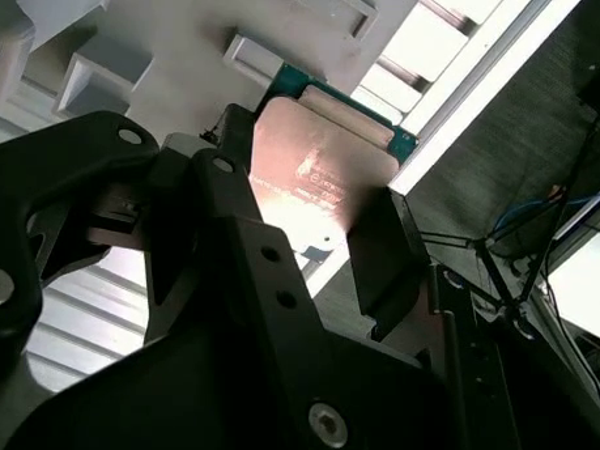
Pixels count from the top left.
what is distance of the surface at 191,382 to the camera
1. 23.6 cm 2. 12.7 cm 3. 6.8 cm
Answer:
3.
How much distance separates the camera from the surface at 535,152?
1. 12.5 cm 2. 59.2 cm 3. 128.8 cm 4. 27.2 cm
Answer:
3.
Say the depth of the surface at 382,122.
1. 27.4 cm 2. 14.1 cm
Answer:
2.
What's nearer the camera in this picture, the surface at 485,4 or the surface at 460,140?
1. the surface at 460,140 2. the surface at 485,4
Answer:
2.
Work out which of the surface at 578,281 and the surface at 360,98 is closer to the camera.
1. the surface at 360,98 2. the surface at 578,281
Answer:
1.
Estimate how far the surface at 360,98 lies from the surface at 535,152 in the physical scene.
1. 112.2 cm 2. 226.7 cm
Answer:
1.
